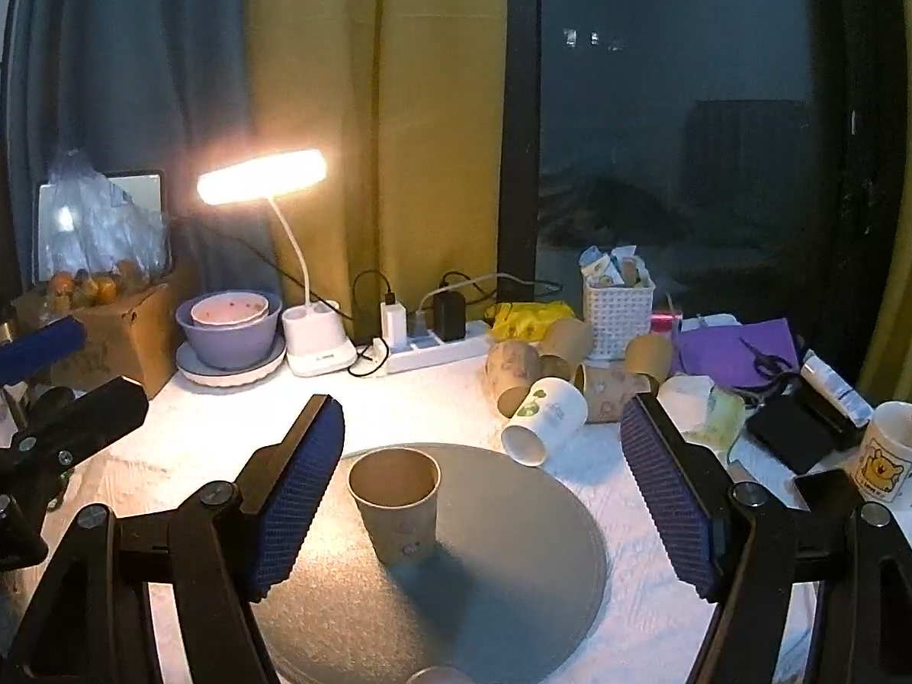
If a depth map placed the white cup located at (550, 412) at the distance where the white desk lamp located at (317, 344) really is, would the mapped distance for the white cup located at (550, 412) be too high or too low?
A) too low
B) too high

B) too high

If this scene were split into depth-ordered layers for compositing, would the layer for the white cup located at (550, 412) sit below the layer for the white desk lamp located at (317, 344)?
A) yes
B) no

B) no

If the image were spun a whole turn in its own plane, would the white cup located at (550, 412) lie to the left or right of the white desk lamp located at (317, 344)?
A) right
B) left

A) right

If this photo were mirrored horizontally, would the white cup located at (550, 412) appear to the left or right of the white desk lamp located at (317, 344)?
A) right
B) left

B) left

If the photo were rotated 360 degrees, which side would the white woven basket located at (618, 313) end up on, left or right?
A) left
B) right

B) right

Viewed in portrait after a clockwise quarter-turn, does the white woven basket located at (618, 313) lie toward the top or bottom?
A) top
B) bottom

B) bottom

